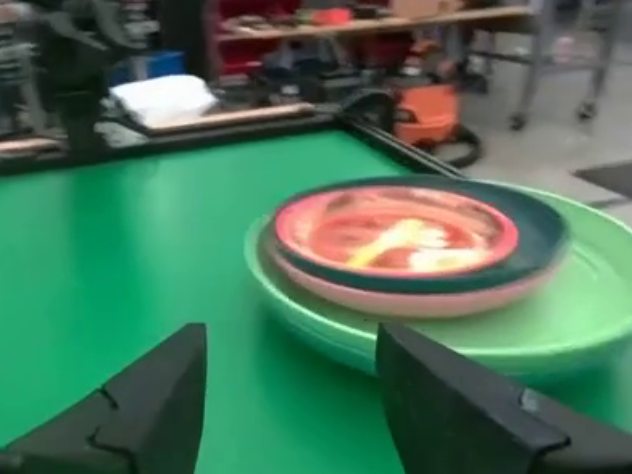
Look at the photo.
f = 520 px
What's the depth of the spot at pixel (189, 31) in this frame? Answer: Roughly 3.71 metres
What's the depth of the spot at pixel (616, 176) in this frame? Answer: Roughly 2.86 metres
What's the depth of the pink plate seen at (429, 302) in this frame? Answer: Roughly 0.30 metres
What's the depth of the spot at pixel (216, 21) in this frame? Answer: Roughly 3.64 metres
